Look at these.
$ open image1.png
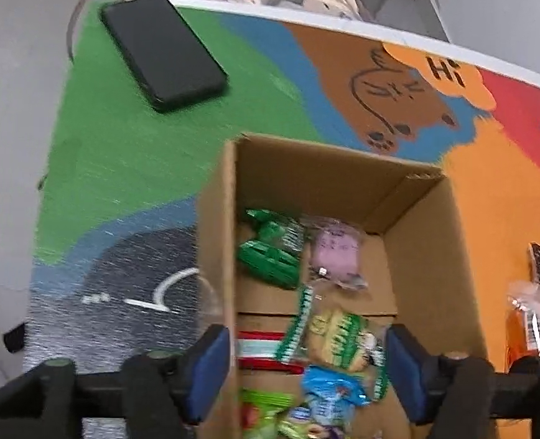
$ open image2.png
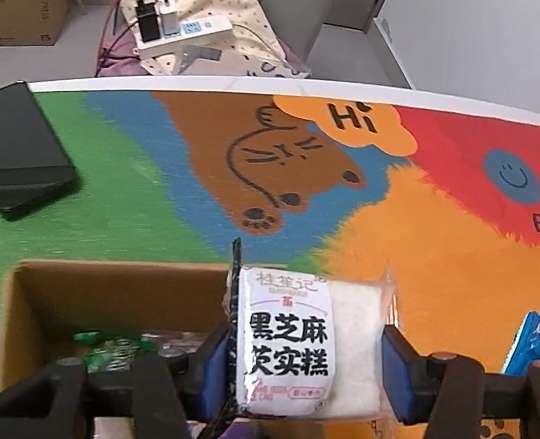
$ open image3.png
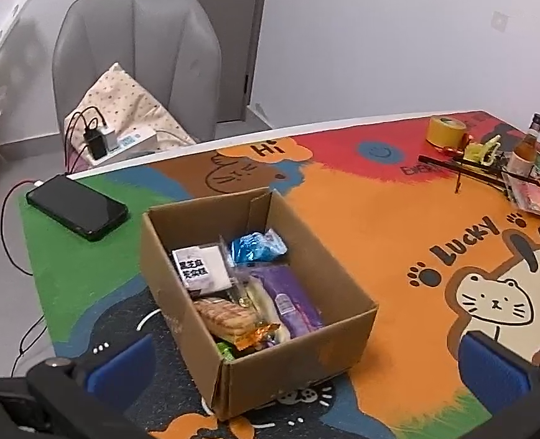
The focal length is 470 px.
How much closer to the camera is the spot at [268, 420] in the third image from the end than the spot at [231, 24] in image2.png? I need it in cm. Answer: 59.8 centimeters
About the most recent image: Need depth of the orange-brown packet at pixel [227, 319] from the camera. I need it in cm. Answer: 42.1 centimeters
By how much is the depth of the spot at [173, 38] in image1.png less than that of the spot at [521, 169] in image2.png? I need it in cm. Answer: 11.9 centimeters
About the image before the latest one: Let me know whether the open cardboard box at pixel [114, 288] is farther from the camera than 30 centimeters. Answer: Nope
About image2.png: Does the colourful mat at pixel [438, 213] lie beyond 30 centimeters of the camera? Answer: Yep
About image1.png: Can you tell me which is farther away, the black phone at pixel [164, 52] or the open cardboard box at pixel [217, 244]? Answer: The black phone
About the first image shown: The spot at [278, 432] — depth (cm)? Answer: 27.1 centimeters
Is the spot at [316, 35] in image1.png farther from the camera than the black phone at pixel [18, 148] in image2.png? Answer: Yep
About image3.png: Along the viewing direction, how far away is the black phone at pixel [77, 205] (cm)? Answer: 61.0 centimeters
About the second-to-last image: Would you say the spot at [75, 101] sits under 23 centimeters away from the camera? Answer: Nope
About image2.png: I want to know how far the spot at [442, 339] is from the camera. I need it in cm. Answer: 37.0 centimeters
